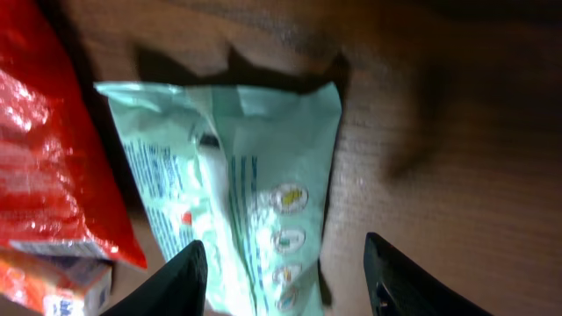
Q1. Out of the surface at (x=342, y=201) and the surface at (x=341, y=283), which is closer in?
A1. The surface at (x=342, y=201).

Q2. Can you tell how far the surface at (x=379, y=267) is from the camera? No need to be exact.
A2. 0.08 meters.

Q3. Find the real distance, not the image one, between the surface at (x=342, y=201) and the surface at (x=379, y=267). No need to be exact.
A3. 0.04 meters.

Q4. Need depth of the surface at (x=536, y=132) from the camera. No need to be exact.
A4. 0.08 meters.

Q5. What depth does the camera see the surface at (x=224, y=167) at? No need to be exact.
A5. 0.09 meters.

Q6. Can you tell how far the surface at (x=377, y=101) is from the camera? No need to be exact.
A6. 0.09 meters.

Q7. At what distance from the camera does the surface at (x=148, y=96) appear? No need to be exact.
A7. 0.10 meters.

